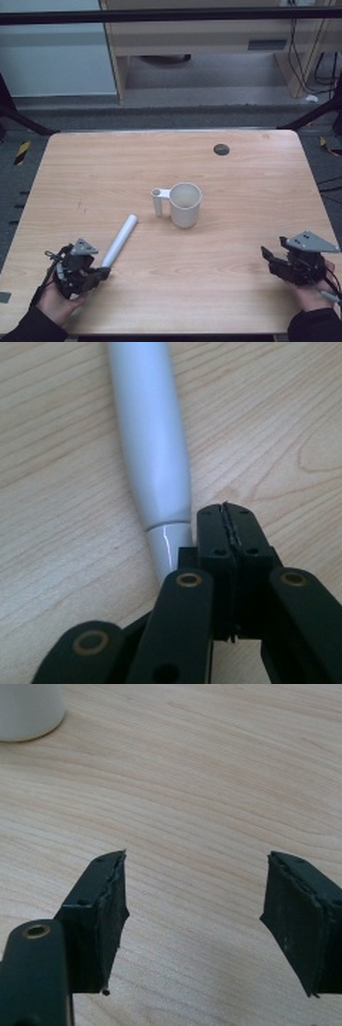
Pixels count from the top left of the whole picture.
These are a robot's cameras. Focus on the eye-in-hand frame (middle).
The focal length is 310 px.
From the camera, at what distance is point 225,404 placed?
0.14 meters

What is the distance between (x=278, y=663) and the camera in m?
0.07

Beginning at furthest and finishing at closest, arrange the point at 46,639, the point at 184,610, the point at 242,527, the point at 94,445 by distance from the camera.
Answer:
the point at 94,445 > the point at 46,639 > the point at 242,527 > the point at 184,610

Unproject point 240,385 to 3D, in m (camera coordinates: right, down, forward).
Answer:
(0.033, -0.060, 0.145)

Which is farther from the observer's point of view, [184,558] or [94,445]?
[94,445]

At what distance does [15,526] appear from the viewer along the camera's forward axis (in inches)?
4.64

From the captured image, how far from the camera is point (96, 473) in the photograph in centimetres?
12.6

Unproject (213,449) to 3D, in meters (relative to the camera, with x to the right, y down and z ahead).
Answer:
(0.018, -0.028, 0.134)

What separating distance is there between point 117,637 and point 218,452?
95 millimetres

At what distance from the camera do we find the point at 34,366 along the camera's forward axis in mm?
138

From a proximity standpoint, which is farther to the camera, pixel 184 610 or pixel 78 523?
pixel 78 523

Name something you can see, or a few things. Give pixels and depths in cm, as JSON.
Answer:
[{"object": "long white rod", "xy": [150, 442], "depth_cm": 11.2}]

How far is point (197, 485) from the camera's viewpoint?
0.421 feet

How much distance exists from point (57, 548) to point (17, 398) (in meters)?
0.07

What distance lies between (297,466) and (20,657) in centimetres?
13.0

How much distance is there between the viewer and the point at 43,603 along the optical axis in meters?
0.11

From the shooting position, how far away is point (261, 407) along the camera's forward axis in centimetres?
14.2

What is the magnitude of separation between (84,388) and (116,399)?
2.4 centimetres
